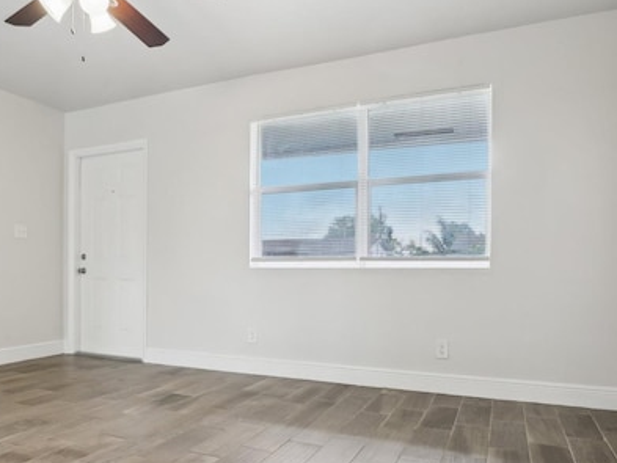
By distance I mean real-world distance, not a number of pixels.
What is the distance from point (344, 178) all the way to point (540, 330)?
179 cm

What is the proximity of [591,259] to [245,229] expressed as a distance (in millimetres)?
2569

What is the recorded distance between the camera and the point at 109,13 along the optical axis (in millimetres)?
2586

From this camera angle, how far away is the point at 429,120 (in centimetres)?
372

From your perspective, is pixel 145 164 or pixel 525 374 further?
pixel 145 164

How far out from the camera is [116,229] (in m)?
4.87

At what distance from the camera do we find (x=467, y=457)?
233 cm

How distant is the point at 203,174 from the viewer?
14.4 ft

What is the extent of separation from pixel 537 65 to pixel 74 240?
454cm

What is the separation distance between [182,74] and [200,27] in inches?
35.3

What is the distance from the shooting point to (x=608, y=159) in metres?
3.23

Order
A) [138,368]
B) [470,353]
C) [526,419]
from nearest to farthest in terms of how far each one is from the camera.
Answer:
[526,419]
[470,353]
[138,368]

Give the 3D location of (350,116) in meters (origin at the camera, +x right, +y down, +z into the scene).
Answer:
(0.33, -0.92, 3.97)

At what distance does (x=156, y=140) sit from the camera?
4644mm

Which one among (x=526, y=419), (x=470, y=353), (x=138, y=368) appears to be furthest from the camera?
(x=138, y=368)

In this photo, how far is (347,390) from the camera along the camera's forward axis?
3.57 m

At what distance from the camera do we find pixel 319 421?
2842 millimetres

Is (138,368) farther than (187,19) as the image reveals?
Yes

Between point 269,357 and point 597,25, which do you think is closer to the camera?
point 597,25

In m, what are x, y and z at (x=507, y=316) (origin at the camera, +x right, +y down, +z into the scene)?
(1.36, 0.59, 3.38)

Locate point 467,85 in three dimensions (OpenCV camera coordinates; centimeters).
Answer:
(113, -104, 359)

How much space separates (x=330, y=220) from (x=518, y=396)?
73.1 inches

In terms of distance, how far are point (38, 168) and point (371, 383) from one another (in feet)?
12.8
